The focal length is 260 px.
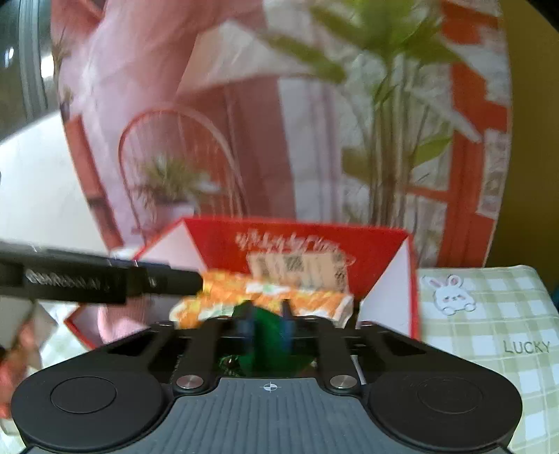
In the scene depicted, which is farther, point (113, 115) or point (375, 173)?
point (113, 115)

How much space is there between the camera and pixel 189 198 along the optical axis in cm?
66.9

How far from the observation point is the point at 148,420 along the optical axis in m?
0.040

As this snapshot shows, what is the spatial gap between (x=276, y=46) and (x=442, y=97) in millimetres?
303

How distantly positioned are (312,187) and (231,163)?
18.9 centimetres

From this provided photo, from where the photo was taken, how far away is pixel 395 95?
13.60 inches

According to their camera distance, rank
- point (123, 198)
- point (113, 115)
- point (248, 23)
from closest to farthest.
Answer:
point (248, 23) < point (113, 115) < point (123, 198)

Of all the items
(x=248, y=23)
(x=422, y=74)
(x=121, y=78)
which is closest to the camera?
(x=422, y=74)

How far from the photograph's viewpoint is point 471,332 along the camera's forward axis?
274 millimetres

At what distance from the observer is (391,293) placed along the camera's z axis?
0.849 ft

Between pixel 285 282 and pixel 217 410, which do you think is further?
pixel 285 282

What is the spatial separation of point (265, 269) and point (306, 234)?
3.65 inches

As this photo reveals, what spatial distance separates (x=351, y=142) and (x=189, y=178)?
1.330 ft

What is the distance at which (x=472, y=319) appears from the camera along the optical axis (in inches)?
11.52

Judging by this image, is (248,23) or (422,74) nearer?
(422,74)

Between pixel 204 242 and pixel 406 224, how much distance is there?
14.74 inches

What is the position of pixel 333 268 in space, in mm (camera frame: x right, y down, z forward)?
(83, 33, 338)

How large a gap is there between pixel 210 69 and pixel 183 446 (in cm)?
58.1

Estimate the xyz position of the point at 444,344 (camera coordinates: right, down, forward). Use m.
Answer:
(0.236, 0.136, 0.276)

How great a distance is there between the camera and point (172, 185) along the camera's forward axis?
67.1cm

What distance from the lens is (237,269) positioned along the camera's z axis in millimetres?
411

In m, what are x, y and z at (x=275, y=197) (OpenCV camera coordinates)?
(0.011, -0.101, 0.561)

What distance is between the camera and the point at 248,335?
0.089 m
